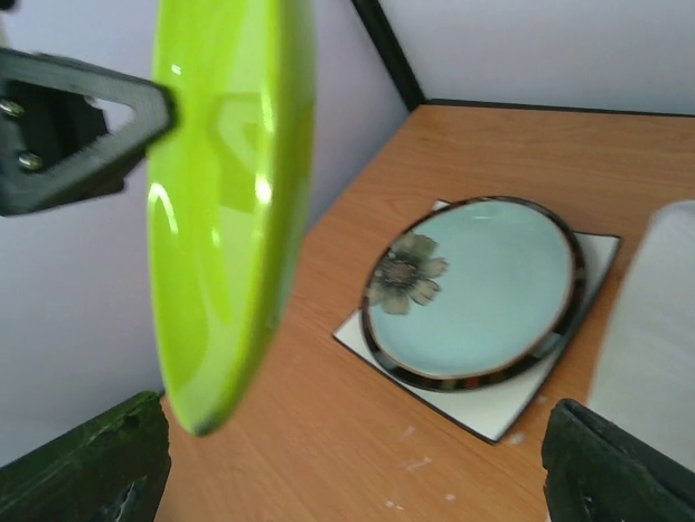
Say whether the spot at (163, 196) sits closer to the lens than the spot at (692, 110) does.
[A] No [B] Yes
[B] Yes
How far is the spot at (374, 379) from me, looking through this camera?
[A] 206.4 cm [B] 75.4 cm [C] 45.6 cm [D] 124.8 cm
[C] 45.6 cm
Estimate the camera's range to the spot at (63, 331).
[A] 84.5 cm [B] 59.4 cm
[B] 59.4 cm
